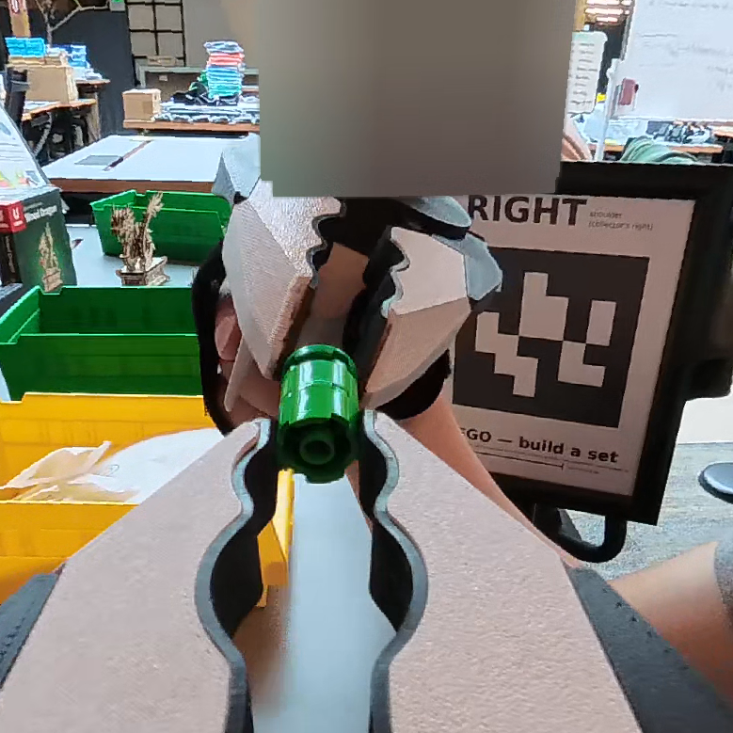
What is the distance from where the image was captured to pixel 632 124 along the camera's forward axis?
12.859ft

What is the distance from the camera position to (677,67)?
145.52 inches

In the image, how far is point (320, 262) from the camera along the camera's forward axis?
0.197 metres

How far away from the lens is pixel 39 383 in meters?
0.839

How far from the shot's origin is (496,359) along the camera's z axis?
0.701 meters

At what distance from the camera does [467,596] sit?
0.088 metres

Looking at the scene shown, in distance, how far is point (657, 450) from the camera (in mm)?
674
